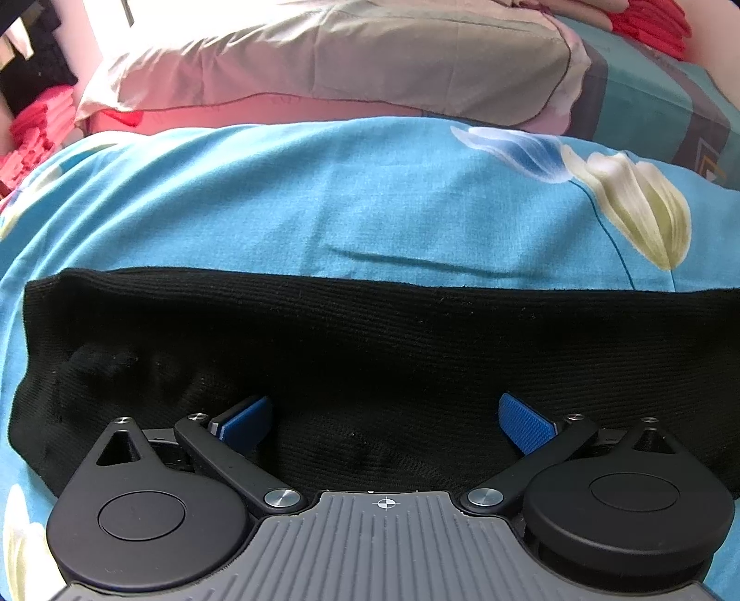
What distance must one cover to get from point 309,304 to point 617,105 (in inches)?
29.53

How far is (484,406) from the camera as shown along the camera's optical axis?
0.462 feet

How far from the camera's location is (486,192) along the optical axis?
0.192m

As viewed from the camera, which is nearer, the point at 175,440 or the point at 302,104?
the point at 175,440

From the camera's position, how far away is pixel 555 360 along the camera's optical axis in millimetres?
145

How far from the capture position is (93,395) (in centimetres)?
13.7

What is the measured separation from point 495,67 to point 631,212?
48.8 cm

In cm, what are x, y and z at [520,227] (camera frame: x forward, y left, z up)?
(18.1, -7.8, 4.9)

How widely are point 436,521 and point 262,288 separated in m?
0.117

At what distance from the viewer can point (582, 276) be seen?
0.171 metres

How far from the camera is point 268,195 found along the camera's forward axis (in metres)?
0.198

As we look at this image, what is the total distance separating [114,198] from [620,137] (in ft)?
2.799

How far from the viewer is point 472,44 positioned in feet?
1.524

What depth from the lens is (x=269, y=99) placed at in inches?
21.98

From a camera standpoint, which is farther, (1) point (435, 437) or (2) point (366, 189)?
(2) point (366, 189)

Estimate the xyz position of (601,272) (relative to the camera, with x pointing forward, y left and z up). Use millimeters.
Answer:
(171, -127, 24)

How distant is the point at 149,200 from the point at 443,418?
0.234 m

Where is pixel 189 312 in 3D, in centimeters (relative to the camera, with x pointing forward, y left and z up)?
(14.0, 8.8, 0.1)

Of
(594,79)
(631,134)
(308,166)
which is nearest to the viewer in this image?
(308,166)

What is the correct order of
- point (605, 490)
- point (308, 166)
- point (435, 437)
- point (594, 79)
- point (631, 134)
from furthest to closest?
point (631, 134), point (594, 79), point (308, 166), point (435, 437), point (605, 490)

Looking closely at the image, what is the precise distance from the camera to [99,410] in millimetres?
135

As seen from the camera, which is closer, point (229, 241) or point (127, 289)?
point (127, 289)

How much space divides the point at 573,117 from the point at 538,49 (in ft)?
0.521
